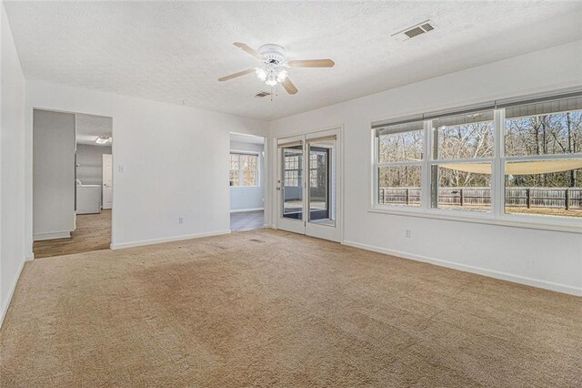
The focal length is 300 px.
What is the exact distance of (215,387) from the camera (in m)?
1.62

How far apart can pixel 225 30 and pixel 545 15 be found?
2.74 metres

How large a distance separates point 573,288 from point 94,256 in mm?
5921

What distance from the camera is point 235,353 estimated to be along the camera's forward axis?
194 cm

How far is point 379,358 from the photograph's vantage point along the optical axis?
75.0 inches

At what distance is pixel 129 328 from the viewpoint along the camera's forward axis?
2.27m

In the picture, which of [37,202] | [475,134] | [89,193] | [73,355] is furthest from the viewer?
[89,193]

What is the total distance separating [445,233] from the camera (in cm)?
397

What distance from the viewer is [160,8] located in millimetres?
2410

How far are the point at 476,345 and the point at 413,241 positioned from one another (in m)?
2.34

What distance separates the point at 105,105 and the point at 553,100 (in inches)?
234

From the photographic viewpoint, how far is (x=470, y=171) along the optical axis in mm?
3836

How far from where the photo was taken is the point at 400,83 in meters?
4.23

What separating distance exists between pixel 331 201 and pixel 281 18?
3729 millimetres

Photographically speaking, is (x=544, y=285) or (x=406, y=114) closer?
(x=544, y=285)

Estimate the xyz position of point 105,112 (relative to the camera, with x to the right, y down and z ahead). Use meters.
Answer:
(-2.94, -1.29, 4.74)

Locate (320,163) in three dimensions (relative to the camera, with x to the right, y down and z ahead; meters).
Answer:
(0.59, -0.61, 5.96)

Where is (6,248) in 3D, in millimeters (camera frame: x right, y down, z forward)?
(-2570, 489, 2697)

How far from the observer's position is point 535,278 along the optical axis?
3234 millimetres

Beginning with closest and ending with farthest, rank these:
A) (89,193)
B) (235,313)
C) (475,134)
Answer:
1. (235,313)
2. (475,134)
3. (89,193)

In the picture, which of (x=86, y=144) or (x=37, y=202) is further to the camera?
(x=86, y=144)

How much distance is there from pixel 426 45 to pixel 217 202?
179 inches

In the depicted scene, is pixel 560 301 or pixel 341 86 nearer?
pixel 560 301
